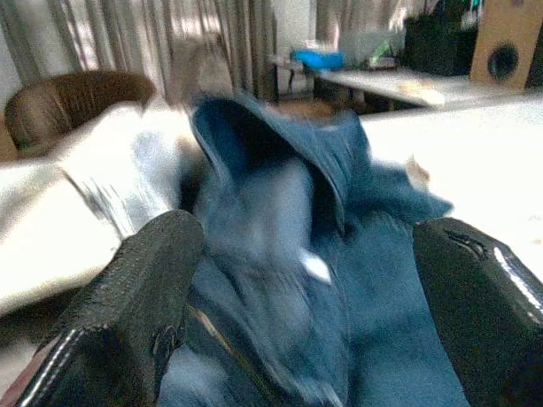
**Of the two, the spot at pixel (363, 298) and the spot at pixel (233, 318), which one is farther back?**
the spot at pixel (363, 298)

**Of the two, the spot at pixel (466, 357) and the spot at pixel (295, 168), which one is farther back?**
the spot at pixel (295, 168)

**Of the two, the spot at pixel (327, 272) and the spot at pixel (139, 349), which one is farther back?**
the spot at pixel (327, 272)

**Tell me the distance from the camera to the spot at pixel (259, 290).**
~19.2 centimeters

**The spot at pixel (259, 290) is how far from the spot at pixel (363, 298)?**
~7.8 centimeters

**What's the 3D distance the spot at pixel (295, 168) to the spot at pixel (139, 349)?**
~18.6 centimeters

